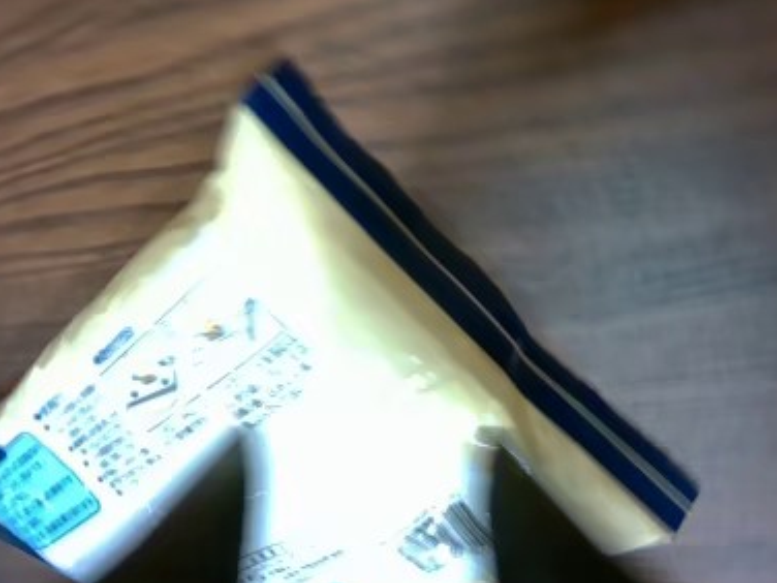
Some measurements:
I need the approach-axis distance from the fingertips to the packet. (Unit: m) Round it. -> 0.06 meters
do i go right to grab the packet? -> no
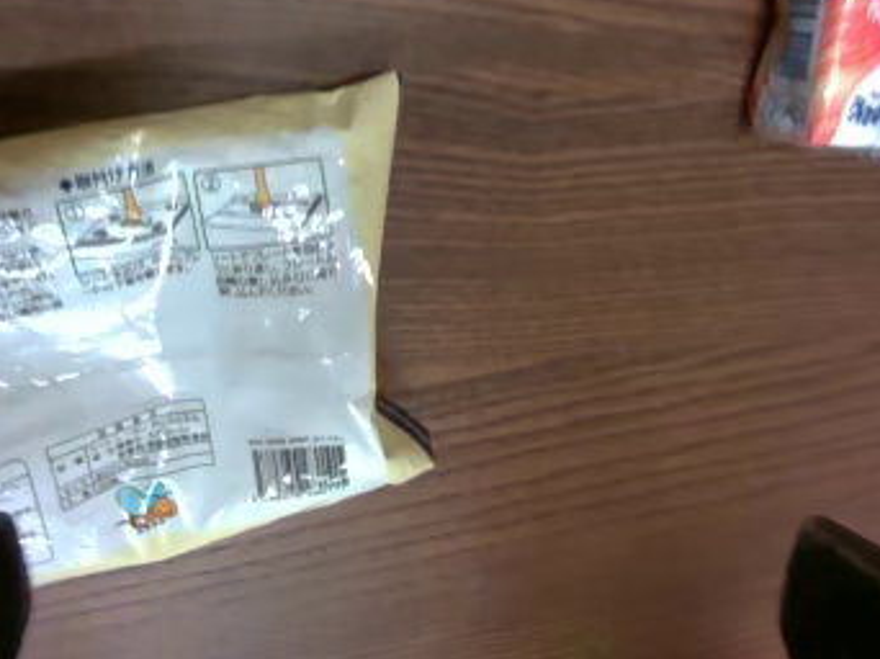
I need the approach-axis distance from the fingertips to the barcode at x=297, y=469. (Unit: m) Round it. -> 0.11 meters
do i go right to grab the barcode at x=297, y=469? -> no
